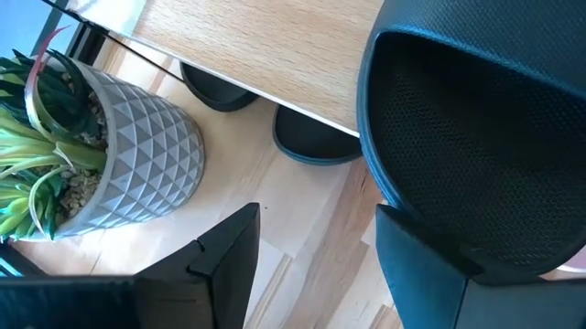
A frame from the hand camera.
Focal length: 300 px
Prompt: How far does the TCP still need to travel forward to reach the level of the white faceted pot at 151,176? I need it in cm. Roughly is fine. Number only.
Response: 11

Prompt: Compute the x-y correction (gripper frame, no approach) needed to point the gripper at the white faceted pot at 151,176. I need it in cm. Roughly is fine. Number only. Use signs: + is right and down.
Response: [-12, 3]

